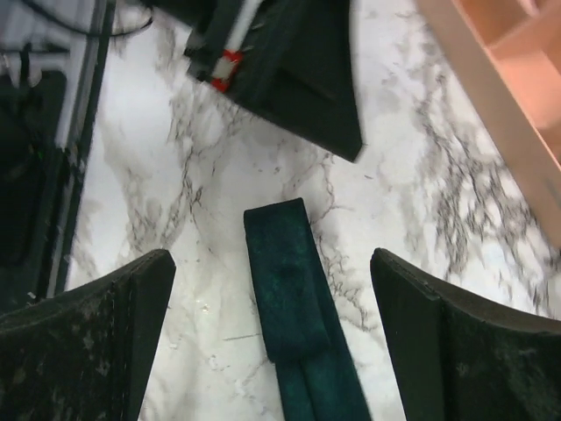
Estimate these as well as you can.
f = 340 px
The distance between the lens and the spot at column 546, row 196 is 0.249m.
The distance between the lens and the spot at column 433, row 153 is 0.289m.
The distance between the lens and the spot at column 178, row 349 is 0.243m.
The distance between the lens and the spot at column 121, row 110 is 0.326m.
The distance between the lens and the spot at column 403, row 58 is 0.330m.
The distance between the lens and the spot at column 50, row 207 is 0.285m.
